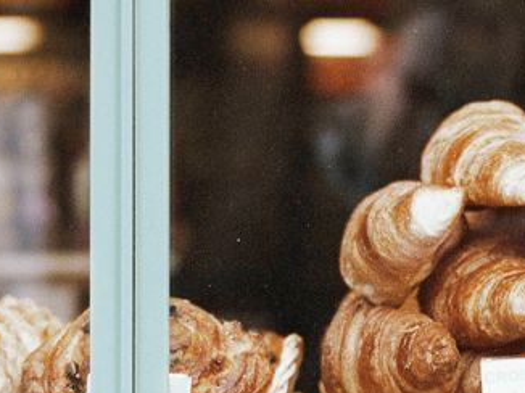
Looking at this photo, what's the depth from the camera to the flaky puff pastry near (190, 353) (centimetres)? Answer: 128 cm.
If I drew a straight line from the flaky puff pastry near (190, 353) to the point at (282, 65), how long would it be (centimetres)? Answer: 31 cm.
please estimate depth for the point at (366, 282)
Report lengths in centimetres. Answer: 132 cm.
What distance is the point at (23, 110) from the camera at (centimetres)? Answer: 151 cm.
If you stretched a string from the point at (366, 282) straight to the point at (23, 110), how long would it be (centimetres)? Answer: 35 cm.
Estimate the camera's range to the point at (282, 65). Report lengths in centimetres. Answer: 151 cm.
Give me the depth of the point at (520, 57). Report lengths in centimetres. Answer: 151 cm.
